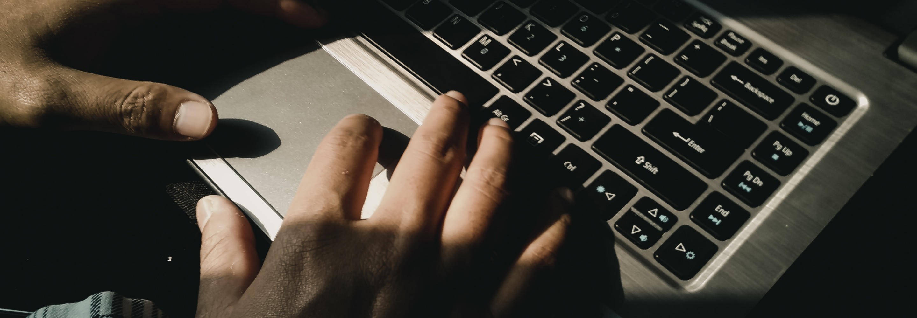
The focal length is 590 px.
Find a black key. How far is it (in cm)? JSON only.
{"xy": [649, 167], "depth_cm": 24.1}
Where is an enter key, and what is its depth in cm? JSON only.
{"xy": [693, 143], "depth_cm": 24.4}
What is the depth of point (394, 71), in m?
0.287
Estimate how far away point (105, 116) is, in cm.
27.5
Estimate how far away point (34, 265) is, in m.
0.344
